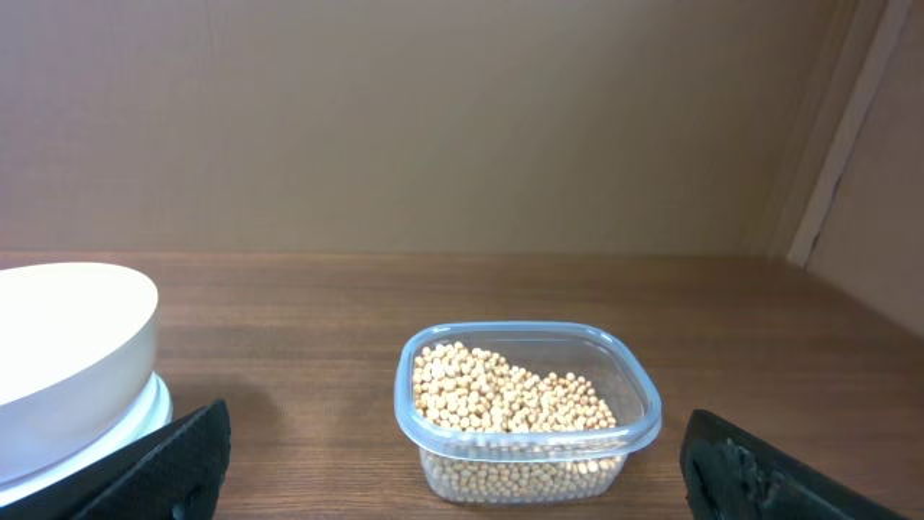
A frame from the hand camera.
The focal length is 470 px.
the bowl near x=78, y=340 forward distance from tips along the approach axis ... 21 cm
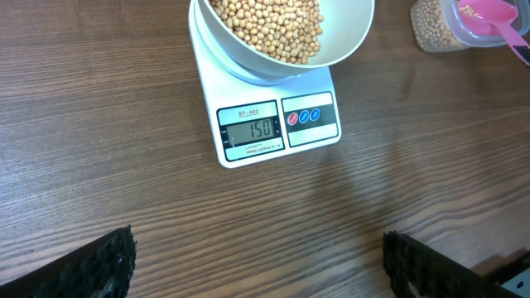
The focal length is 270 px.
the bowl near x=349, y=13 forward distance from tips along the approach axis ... 23 cm
